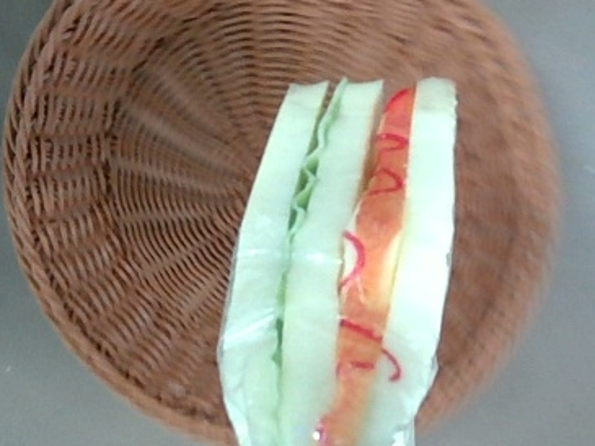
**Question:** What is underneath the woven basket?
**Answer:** A plain grey surface

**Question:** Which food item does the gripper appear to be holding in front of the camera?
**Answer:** Sandwich

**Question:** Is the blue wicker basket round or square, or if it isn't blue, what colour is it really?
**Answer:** Brown

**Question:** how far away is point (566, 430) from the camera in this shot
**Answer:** ~38 centimeters

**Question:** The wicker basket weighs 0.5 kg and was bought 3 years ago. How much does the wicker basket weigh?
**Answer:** The wicker basket weighs 0.5 kg.

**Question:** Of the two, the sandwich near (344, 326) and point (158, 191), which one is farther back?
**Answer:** point (158, 191)

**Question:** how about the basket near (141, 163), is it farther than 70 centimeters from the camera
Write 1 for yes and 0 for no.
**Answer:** 0

